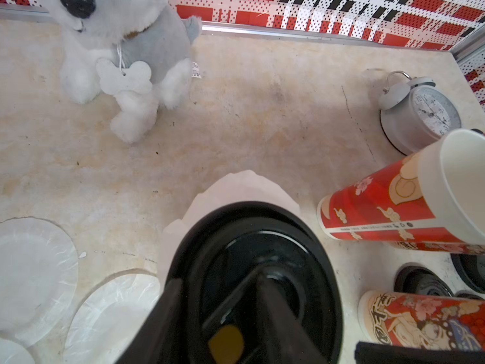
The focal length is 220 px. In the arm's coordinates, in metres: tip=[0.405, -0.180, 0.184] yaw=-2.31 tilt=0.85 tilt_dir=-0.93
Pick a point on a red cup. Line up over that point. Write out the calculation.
Red cup: pixel (400, 320)
Where the gripper would land: (218, 290)
Offset right in the picture ~ 0.221 m
Offset up in the picture ~ -0.049 m
Picture right, in the arm's axes = (cos(yaw), sin(yaw)) = (cos(-2.31), sin(-2.31)) = (-0.674, -0.739)
Picture up, in the arm's axes = (-sin(yaw), cos(yaw)) = (0.739, -0.674)
Move = offset right * picture right + offset up * picture up = 0.221 * (-0.674, -0.739) + (-0.049) * (0.739, -0.674) = (-0.185, -0.130) m
Target = tip + move = (0.405, -0.180) + (-0.185, -0.130) = (0.220, -0.310) m
Length of the move = sqrt((-0.185)**2 + (-0.130)**2) = 0.226 m
Lined up to begin with (within 0.02 m)? 0.226 >= 0.02, so no
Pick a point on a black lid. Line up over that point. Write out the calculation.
Black lid: pixel (417, 280)
Where the gripper would land: (218, 290)
Offset right in the picture ~ 0.318 m
Offset up in the picture ~ -0.020 m (measured parallel to the ground, though from here the point appears above the landing spot)
Picture right, in the arm's axes = (cos(yaw), sin(yaw)) = (cos(-2.31), sin(-2.31)) = (-0.674, -0.739)
Picture up, in the arm's axes = (-sin(yaw), cos(yaw)) = (0.739, -0.674)
Move = offset right * picture right + offset up * picture up = 0.318 * (-0.674, -0.739) + (-0.020) * (0.739, -0.674) = (-0.229, -0.222) m
Target = tip + move = (0.405, -0.180) + (-0.229, -0.222) = (0.176, -0.402) m
Length of the move = sqrt((-0.229)**2 + (-0.222)**2) = 0.319 m
Lined up to begin with (within 0.02 m)? 0.319 >= 0.02, so no
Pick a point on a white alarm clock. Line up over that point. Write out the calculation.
White alarm clock: pixel (419, 115)
Where the gripper would land: (218, 290)
Offset right in the picture ~ 0.367 m
Offset up in the picture ~ 0.212 m
Picture right, in the arm's axes = (cos(yaw), sin(yaw)) = (cos(-2.31), sin(-2.31)) = (-0.674, -0.739)
Picture up, in the arm's axes = (-sin(yaw), cos(yaw)) = (0.739, -0.674)
Move = offset right * picture right + offset up * picture up = 0.367 * (-0.674, -0.739) + 0.212 * (0.739, -0.674) = (-0.091, -0.414) m
Target = tip + move = (0.405, -0.180) + (-0.091, -0.414) = (0.314, -0.594) m
Length of the move = sqrt((-0.091)**2 + (-0.414)**2) = 0.424 m
Lined up to begin with (within 0.02 m)? 0.424 >= 0.02, so no
